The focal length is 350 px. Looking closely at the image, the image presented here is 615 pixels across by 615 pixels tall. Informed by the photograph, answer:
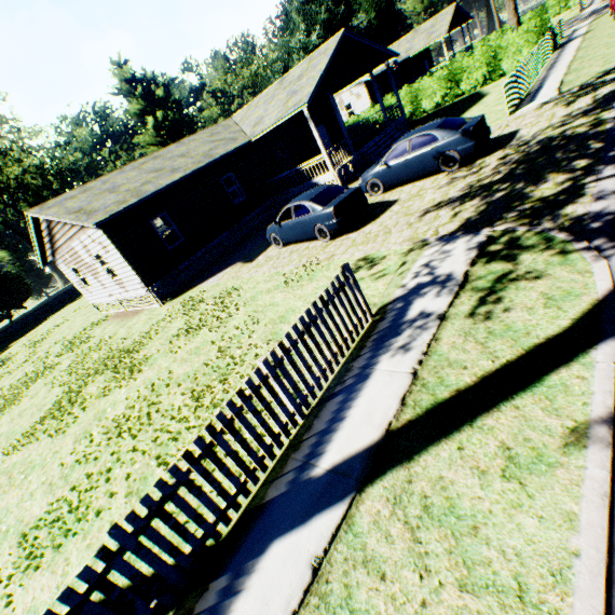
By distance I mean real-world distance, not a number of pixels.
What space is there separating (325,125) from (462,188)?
61.6 feet

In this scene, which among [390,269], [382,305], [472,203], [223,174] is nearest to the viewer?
[382,305]

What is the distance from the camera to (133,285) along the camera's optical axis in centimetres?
1683

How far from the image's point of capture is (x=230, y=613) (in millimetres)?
3402

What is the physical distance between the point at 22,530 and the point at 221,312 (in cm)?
706

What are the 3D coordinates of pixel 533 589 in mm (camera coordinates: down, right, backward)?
(2113, 1689, -2575)

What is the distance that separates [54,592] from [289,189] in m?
19.9

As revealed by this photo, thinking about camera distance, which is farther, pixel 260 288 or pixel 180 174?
pixel 180 174

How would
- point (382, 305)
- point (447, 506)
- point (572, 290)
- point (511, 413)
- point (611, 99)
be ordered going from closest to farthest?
point (447, 506) → point (511, 413) → point (572, 290) → point (382, 305) → point (611, 99)

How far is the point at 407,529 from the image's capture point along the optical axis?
3310 millimetres

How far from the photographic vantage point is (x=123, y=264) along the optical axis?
625 inches

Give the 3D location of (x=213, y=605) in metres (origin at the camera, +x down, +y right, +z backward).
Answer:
(3.15, -1.00, -3.54)

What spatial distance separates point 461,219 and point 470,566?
765cm

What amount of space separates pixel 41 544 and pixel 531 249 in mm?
10037

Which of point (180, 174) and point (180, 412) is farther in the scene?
point (180, 174)

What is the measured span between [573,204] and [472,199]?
2.84 meters

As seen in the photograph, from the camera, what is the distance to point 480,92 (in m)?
23.9

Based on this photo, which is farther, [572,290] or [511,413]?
[572,290]

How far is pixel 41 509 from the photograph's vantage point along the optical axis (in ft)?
22.3

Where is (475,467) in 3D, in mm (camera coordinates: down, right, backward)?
(1626, 1697, -3505)

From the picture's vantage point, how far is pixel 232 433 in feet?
14.5

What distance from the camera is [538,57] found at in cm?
1937

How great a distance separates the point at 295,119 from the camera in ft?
78.2
